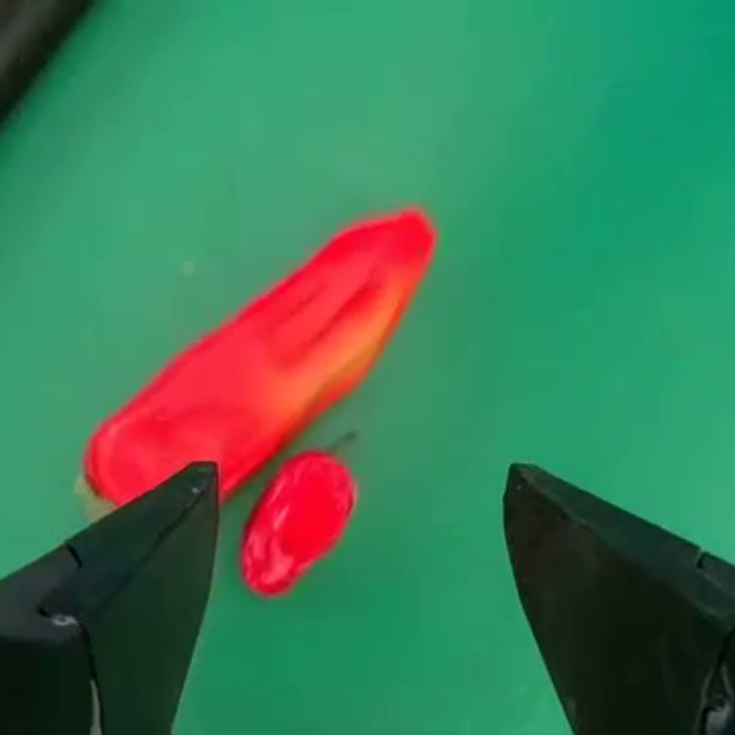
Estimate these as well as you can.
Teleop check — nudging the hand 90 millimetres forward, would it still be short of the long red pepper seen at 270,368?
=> no
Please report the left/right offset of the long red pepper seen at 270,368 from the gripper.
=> left 0.019 metres
